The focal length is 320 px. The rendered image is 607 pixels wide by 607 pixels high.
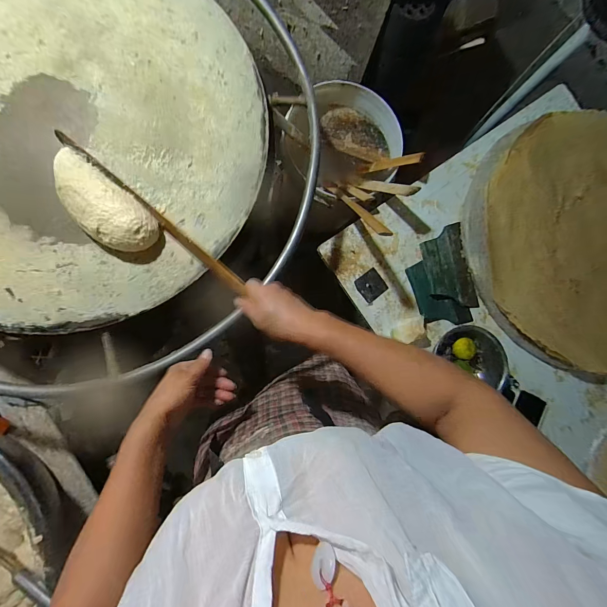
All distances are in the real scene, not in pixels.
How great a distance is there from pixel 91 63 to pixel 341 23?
56.5 centimetres

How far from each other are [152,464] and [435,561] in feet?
1.15

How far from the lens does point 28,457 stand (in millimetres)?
618

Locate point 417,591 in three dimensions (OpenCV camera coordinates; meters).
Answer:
(0.056, 0.141, 0.156)

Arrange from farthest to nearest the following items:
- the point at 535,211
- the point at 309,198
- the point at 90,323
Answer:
the point at 535,211, the point at 309,198, the point at 90,323

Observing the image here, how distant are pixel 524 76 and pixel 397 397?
1.17 metres

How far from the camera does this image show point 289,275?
113.4 cm

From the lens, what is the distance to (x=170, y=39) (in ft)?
1.71

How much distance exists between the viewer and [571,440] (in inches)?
29.14

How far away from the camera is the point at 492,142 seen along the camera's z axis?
0.79 metres

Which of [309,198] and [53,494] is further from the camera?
[53,494]

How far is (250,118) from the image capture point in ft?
1.72

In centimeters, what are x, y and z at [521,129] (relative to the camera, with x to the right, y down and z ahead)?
(51.7, -41.1, 75.5)

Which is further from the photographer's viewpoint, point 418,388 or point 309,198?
point 309,198

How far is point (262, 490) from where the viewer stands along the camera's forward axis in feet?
0.86

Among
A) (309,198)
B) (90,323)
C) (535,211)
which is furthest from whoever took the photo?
(535,211)

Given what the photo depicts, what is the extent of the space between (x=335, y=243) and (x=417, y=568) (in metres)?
0.60

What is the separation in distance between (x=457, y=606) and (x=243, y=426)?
46.5cm

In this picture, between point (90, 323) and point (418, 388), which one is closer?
point (418, 388)

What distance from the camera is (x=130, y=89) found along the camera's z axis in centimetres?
50.3

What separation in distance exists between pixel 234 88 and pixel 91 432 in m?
0.72

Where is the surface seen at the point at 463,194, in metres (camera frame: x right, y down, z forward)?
(0.383, -0.260, 0.763)

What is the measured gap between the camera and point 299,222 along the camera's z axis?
54.8 centimetres
